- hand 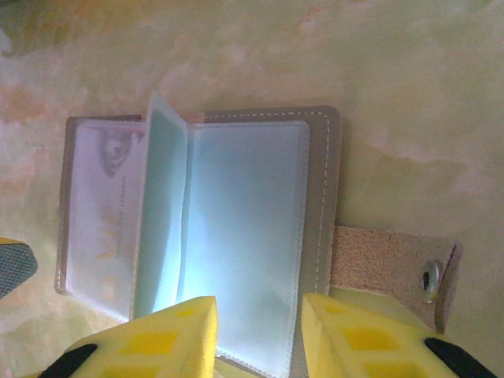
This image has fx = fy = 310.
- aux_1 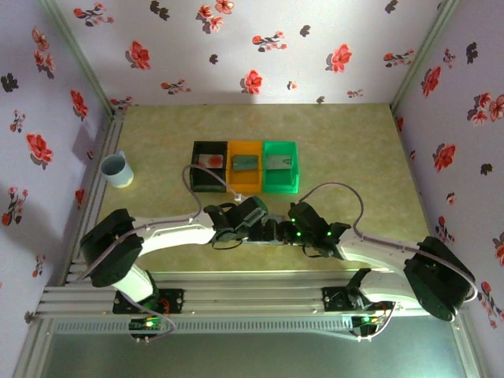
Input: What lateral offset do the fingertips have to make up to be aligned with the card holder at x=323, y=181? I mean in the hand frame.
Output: Right: 0.023 metres
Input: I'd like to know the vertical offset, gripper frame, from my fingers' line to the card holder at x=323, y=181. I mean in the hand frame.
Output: Up: 0.029 metres
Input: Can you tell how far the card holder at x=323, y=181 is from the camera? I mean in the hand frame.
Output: 0.110 metres
